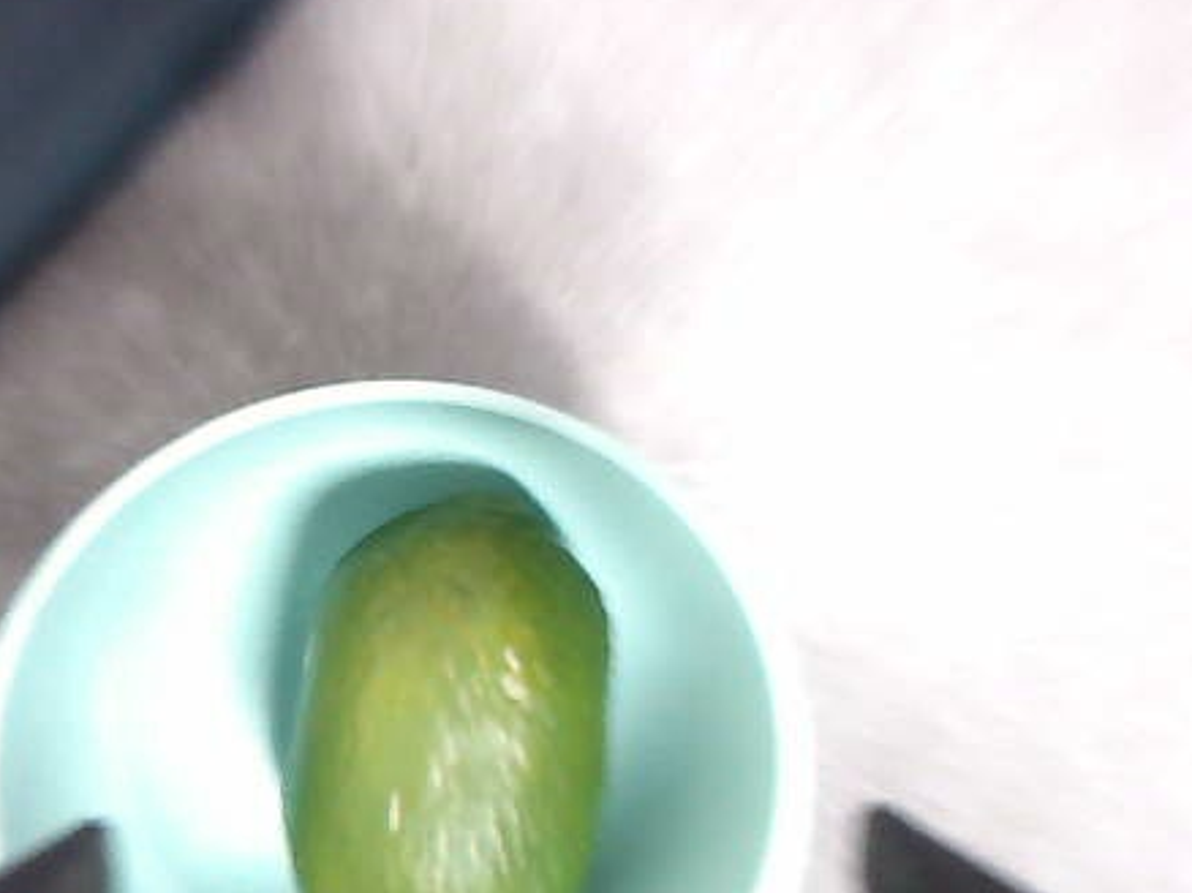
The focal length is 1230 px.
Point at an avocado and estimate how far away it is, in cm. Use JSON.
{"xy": [455, 682], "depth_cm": 18.8}
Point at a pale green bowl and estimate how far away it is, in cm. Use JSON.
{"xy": [134, 695], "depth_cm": 23.2}
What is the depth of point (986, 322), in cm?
23.9
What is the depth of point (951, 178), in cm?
23.4
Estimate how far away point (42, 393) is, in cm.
22.4
